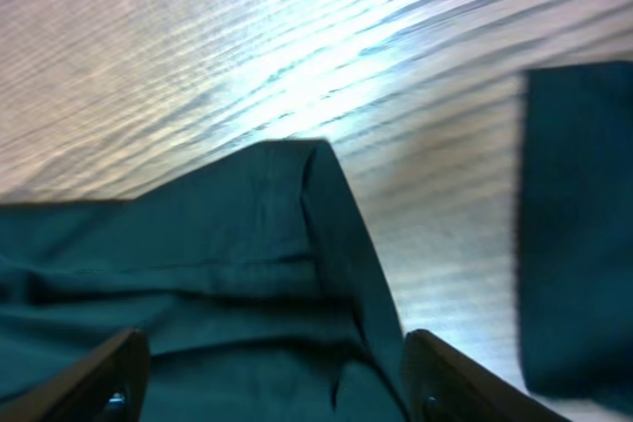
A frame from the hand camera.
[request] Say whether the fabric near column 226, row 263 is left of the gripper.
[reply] yes
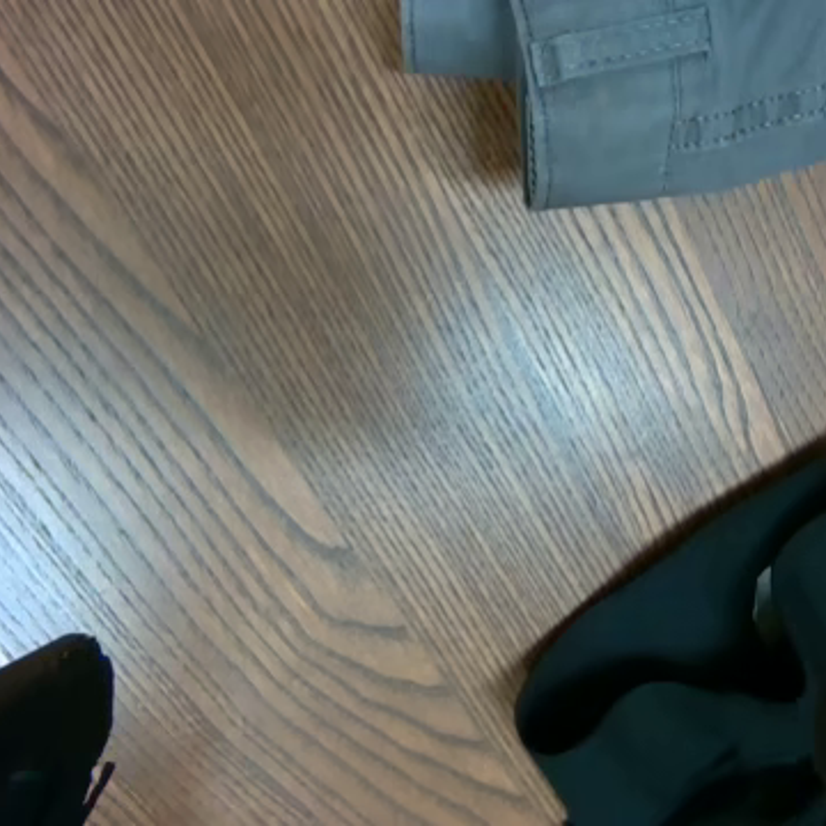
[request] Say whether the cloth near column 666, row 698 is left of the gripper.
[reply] no
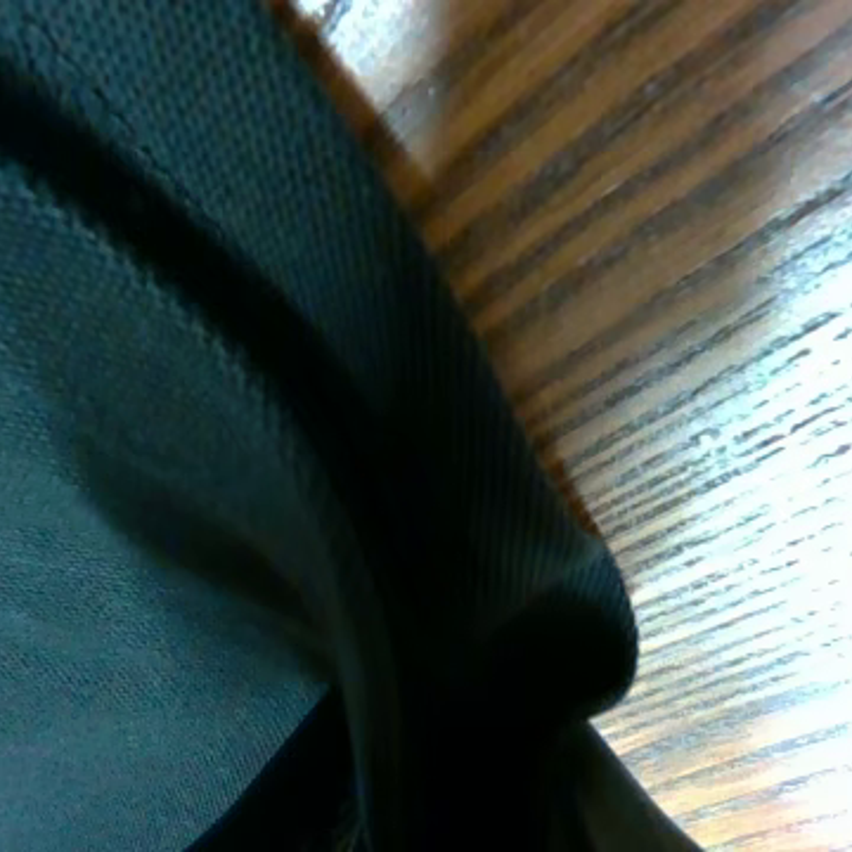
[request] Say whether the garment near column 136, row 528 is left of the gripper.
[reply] yes
